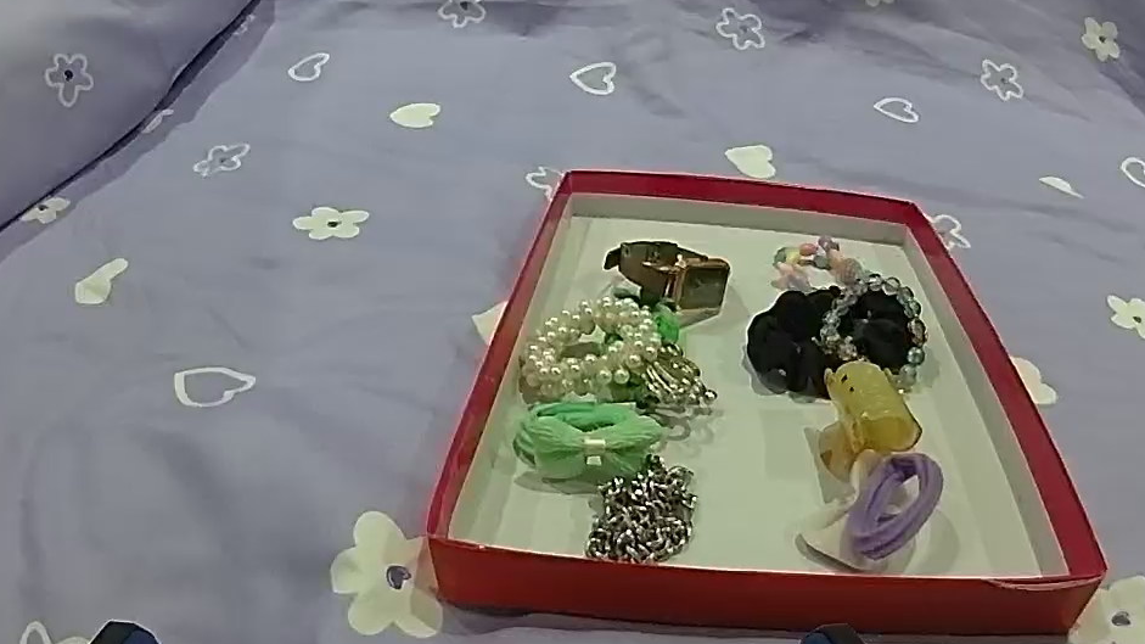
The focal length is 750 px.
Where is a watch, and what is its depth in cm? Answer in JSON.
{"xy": [679, 276], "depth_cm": 32.3}
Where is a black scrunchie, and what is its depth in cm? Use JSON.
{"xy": [780, 343], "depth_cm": 28.8}
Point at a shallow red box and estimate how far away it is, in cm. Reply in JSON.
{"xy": [1010, 558], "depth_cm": 20.7}
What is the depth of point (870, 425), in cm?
23.3
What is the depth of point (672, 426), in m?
0.28
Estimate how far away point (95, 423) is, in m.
0.30
